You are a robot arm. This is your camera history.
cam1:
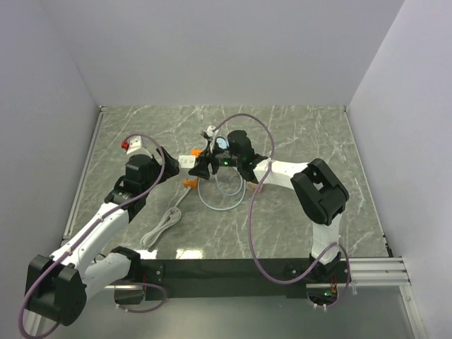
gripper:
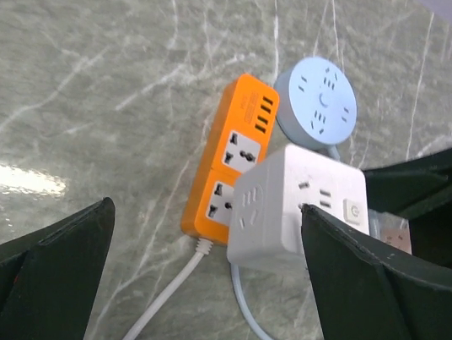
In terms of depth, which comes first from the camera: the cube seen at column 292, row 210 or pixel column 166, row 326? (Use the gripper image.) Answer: The cube seen at column 292, row 210
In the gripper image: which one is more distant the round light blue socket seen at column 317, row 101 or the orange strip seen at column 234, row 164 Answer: The round light blue socket
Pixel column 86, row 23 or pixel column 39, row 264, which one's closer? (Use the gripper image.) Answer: Pixel column 39, row 264
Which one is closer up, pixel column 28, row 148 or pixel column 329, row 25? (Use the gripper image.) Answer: Pixel column 28, row 148
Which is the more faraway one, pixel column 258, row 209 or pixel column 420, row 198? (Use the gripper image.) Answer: Pixel column 420, row 198
